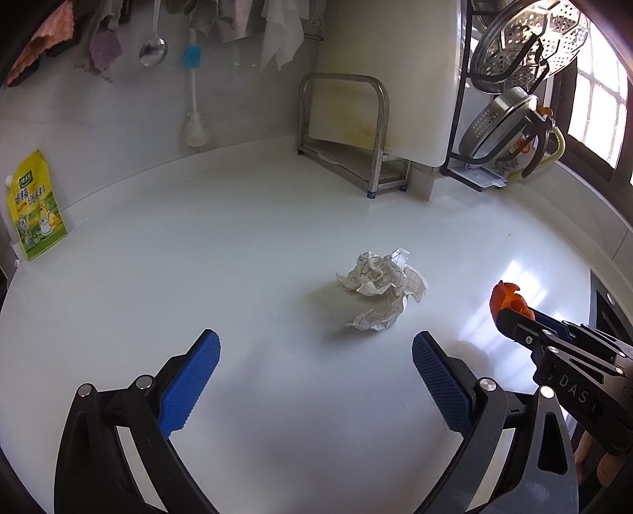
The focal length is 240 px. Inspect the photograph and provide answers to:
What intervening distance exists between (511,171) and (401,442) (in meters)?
0.577

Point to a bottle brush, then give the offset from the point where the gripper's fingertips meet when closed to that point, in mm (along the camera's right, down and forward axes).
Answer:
(194, 102), offset (-198, -298, 161)

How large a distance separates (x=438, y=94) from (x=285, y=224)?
0.760 feet

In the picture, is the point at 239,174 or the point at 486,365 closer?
the point at 486,365

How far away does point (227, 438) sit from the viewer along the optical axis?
112 mm

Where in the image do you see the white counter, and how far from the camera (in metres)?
(237, 245), 0.241 metres

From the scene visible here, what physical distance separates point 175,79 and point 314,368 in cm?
43.4

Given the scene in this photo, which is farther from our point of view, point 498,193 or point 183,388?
point 498,193

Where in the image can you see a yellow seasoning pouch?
(35, 207)

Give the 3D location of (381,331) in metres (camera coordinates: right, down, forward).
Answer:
(0.050, 0.051, 0.175)

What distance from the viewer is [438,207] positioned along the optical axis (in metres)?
0.327

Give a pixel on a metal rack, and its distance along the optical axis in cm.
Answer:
[348,130], 31.8 cm

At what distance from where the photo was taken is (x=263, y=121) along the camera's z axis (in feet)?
1.260

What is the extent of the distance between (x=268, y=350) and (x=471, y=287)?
0.202m

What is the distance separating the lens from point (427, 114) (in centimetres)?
21.0

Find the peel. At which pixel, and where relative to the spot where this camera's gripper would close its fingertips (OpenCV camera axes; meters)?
(506, 299), offset (0.135, -0.010, 0.002)

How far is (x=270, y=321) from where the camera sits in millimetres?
178

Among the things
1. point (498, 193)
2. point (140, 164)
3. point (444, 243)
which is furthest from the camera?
point (498, 193)

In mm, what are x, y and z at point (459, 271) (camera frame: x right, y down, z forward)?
(153, 8, 228)

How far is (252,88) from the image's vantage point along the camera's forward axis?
0.328 metres

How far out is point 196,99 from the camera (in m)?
0.292

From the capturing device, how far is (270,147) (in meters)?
0.419
